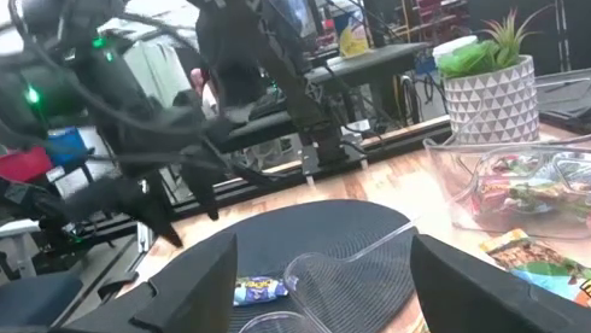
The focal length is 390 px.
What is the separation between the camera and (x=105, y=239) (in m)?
0.815

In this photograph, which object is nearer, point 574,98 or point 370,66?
point 574,98

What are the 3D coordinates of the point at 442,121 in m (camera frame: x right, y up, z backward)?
(0.303, 0.093, -0.819)

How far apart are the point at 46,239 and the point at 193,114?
2.265 feet

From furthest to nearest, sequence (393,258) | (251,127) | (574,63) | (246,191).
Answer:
1. (574,63)
2. (251,127)
3. (246,191)
4. (393,258)

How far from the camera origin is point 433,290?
0.302 ft

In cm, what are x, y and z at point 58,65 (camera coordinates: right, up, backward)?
(-19.4, 8.2, -31.6)

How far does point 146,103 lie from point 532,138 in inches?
22.85

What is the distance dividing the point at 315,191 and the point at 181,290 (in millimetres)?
653

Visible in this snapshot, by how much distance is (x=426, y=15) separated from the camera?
426.6 centimetres

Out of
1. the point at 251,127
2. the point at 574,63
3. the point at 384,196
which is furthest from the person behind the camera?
the point at 574,63

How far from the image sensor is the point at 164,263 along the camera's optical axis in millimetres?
629

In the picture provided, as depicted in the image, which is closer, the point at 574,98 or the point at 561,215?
the point at 561,215

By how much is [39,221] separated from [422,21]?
14.154 feet

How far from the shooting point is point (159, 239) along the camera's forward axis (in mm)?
734

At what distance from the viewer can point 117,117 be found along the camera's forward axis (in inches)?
13.71

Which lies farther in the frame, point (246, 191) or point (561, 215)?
point (246, 191)

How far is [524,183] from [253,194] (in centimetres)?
49.2

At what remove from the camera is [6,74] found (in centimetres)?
29.3

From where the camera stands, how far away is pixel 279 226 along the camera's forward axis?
60.5cm

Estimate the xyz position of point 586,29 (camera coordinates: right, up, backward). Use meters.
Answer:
(2.546, 1.195, -3.488)

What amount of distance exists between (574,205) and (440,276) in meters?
0.385

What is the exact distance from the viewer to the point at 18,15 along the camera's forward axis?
0.325 meters
